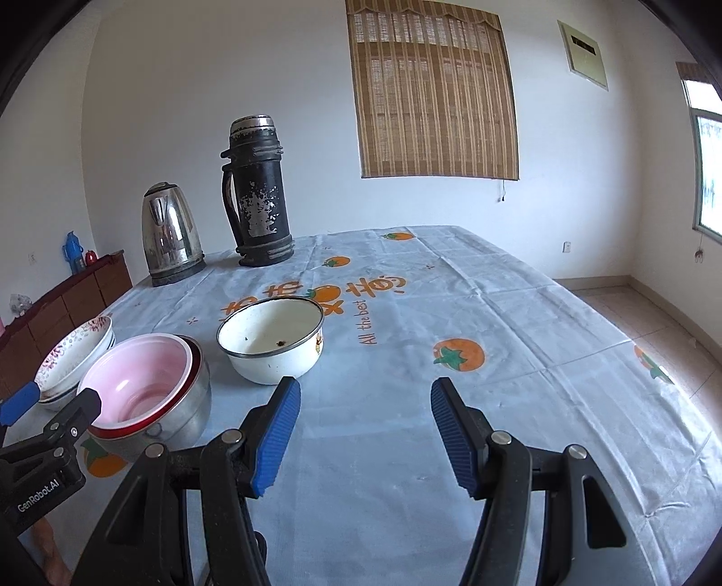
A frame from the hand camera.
> Is the point at <347, 81> located more distant from the camera compared to the point at <515, 219>? (Y/N)
N
> How much distance separates the camera from the point at <405, 125>?
~1.52 meters
> Tell me how far into the scene the point at <343, 136> sits, measured from the camera.
~1.52 meters
> How much distance lies between the point at <515, 219> and the point at <424, 170>, point to point?
~0.80 meters
> Report the point-to-point distance between the point at <405, 125> and the point at <595, 237>.
~2.01 meters
> Measure the straight-line distance from the point at <372, 196> to the point at <347, 81>.
~0.84 meters
> Distance of the point at <372, 196> from the lens?
~1.72 meters
> What's the camera depth reading for the point at <424, 170>?
~1.67 meters
